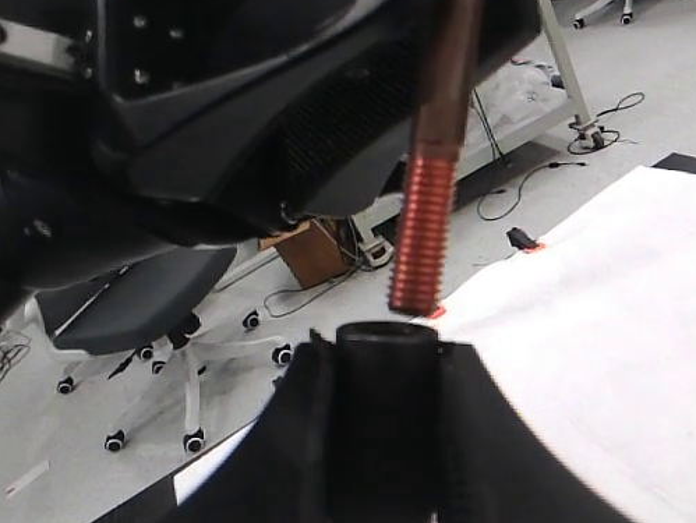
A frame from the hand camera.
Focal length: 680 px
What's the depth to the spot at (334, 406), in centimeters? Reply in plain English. The camera sees the spot at (334, 406) at a depth of 11.0cm.
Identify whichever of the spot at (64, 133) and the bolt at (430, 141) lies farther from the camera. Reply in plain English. In terms of distance to the camera, between the spot at (64, 133) and the bolt at (430, 141) the larger belongs to the spot at (64, 133).
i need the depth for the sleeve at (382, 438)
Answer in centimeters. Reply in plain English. Looking through the camera, the sleeve at (382, 438) is about 10.9cm away.
